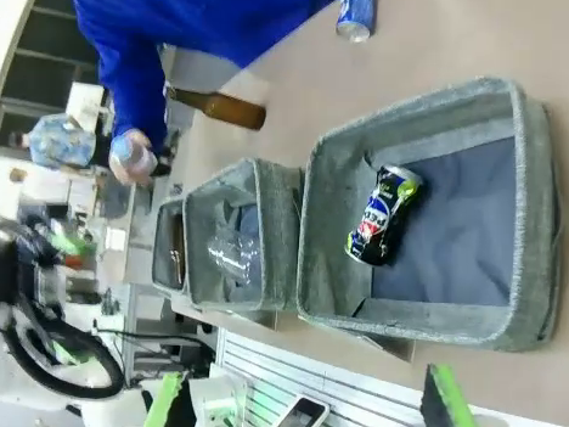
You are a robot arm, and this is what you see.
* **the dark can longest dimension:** 11.3 cm
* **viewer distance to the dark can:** 46.9 cm
